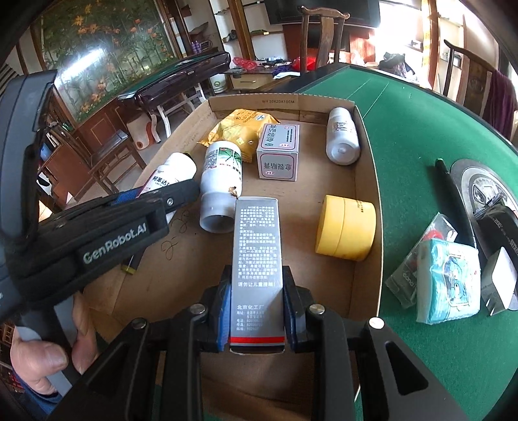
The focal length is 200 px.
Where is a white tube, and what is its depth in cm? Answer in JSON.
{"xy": [222, 181], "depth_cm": 14.4}
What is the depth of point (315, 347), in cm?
6.4
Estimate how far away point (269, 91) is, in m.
0.345
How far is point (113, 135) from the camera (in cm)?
136.4
